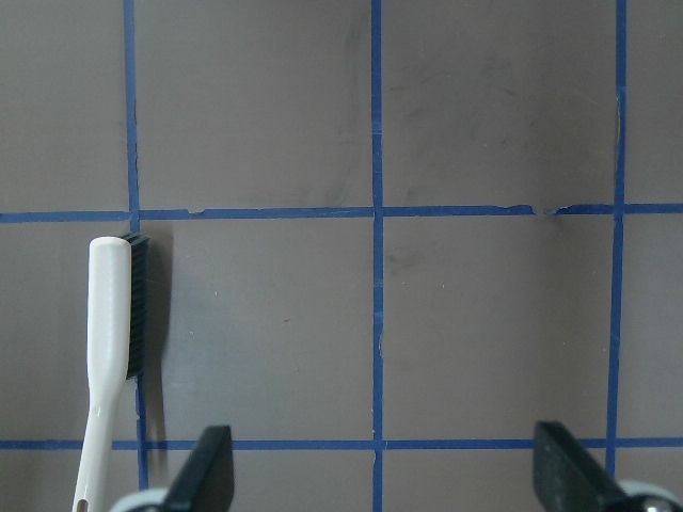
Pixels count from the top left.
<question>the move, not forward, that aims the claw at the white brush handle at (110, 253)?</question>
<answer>22.2 cm left, 3.4 cm up</answer>
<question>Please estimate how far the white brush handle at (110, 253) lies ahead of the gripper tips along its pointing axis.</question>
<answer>around 28.7 cm</answer>
